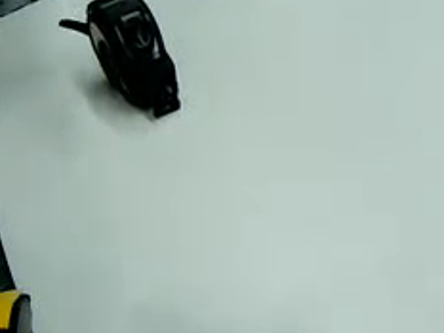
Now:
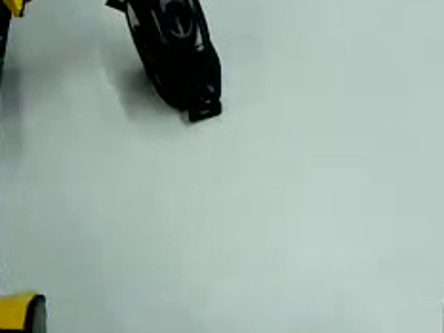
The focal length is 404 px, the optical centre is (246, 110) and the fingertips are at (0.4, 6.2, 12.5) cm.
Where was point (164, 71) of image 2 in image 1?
[127, 77]
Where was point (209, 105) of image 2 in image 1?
[169, 102]
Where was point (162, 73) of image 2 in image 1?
[126, 79]
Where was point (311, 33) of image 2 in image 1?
[250, 35]
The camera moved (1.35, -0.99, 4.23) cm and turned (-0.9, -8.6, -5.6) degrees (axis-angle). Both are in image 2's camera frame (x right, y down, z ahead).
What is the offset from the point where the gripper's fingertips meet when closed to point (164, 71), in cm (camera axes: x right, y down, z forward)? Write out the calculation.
In image 1: (127, 77)
Lens distortion: too large to triangulate
Estimated depth: about 26.2 cm
Right of the camera = (x - centre x) * depth / focal length = (164 - 246) * 26.2 / 404 = -5.3 cm
Down from the camera = (y - centre y) * depth / focal length = (71 - 110) * 26.2 / 404 = -2.5 cm
Offset = (right, down, depth) - fingertips = (-5.3, -2.5, 26.2) - (0.4, 6.2, 12.5) = (-5.7, -8.7, 13.7) cm
Between the fingers? no
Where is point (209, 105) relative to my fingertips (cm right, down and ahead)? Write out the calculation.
In image 1: (169, 102)
Lens distortion: small
Without the rotation = (169, 102) rotated by (0.9, 8.6, 5.6) degrees = (232, 91)
Shift in x = 232 - 209 = 23 px
Pixels from centre = 232 - 246 = -14 px
Depth = (focal length * move right - pixels from centre * move ahead) / shift = (404 * 1.35 - (-14) * 4.23) / 23 = (545.4 - (-59.22)) / 23 = 604.62 / 23 = 26.3 cm
Right of the camera = (x - centre x) * depth / focal length = (209 - 246) * 26.3 / 404 = -2.4 cm
Down from the camera = (y - centre y) * depth / focal length = (105 - 110) * 26.3 / 404 = -0.3 cm
Offset = (right, down, depth) - fingertips = (-2.4, -0.3, 26.3) - (0.4, 6.2, 12.5) = (-2.8, -6.5, 13.8) cm
Between the fingers? no
